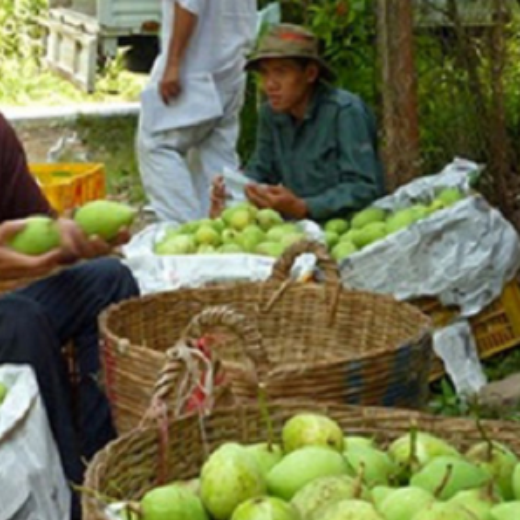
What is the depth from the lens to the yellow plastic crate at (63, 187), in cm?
697.7
